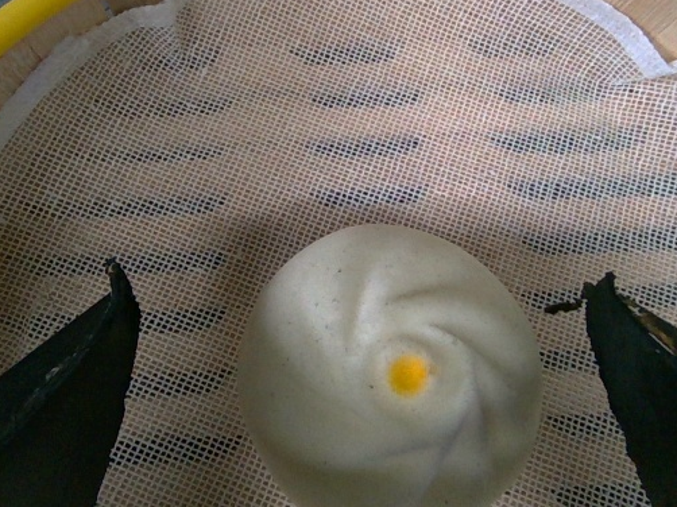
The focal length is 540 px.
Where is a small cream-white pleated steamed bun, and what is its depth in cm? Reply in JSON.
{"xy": [389, 364], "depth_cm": 8.4}
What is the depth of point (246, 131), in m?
0.13
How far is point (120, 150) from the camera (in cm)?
12.6
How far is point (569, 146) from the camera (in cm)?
13.5
